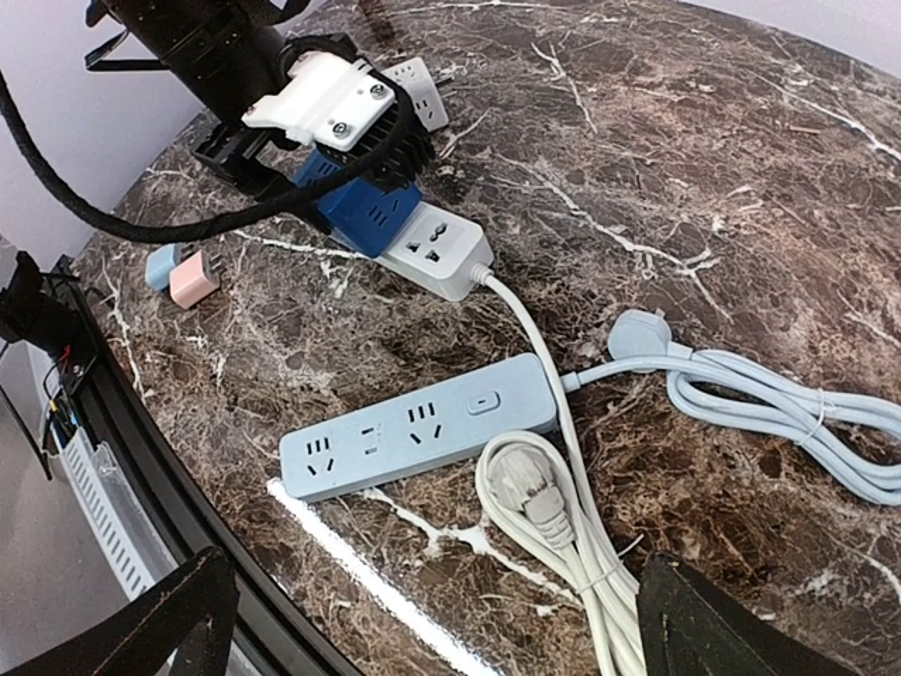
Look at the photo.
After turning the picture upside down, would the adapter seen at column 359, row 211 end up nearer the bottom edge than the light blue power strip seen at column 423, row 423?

yes

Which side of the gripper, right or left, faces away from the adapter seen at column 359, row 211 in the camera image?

right

